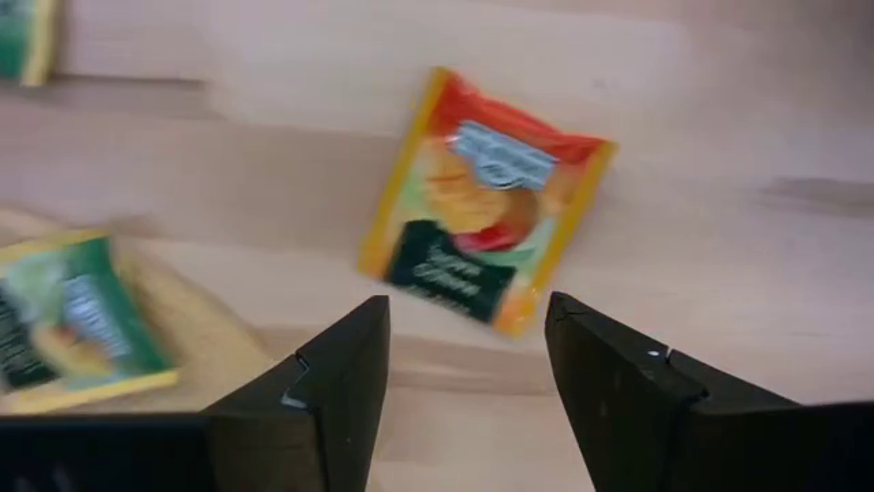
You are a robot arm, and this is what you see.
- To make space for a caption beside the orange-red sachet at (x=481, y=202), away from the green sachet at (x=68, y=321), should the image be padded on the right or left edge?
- Right
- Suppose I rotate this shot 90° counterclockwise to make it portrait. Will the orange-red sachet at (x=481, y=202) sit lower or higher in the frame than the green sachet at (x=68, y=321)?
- Higher
